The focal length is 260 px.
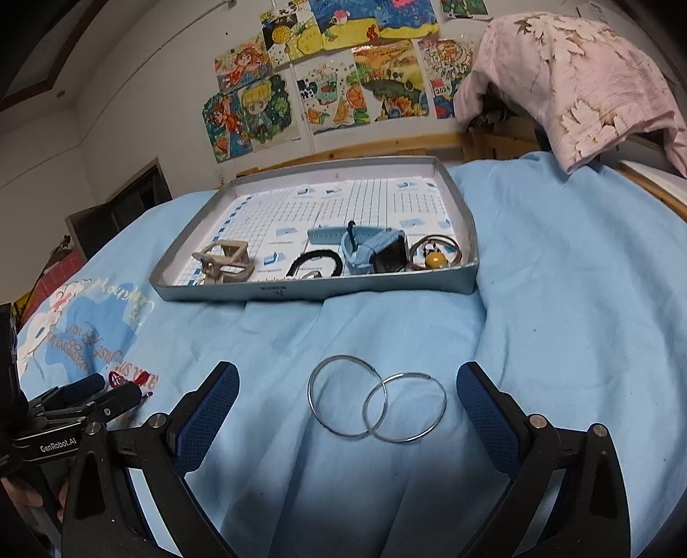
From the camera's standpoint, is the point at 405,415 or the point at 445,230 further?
the point at 445,230

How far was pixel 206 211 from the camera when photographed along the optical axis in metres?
0.36

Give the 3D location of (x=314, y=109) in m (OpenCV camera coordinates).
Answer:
(-0.136, -0.781, 0.948)

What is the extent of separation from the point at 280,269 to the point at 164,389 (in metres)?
0.16

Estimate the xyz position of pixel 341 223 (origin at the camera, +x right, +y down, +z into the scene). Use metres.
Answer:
(-0.004, -0.077, 0.299)

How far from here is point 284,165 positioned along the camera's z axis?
1.11m

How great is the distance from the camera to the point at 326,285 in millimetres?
201

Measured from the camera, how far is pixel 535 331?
0.366 ft

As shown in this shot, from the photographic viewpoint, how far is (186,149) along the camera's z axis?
1.14 meters

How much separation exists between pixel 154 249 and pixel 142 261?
0.091 feet

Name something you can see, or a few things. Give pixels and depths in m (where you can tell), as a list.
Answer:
- pink blanket (571, 82)
- black hair tie (315, 262)
- blue watch (372, 251): 0.193 m
- wooden bed rail (387, 148): 0.957 m
- grey tray (317, 294): 0.209 m
- yellow bead (434, 258): 0.200 m

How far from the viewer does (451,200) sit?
0.893ft

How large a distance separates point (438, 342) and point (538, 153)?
369mm

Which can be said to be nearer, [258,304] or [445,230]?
[258,304]

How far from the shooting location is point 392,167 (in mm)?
361

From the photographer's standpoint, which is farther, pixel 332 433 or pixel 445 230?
pixel 445 230

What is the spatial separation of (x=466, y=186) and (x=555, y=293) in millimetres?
214

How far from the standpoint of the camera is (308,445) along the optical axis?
0.11 metres
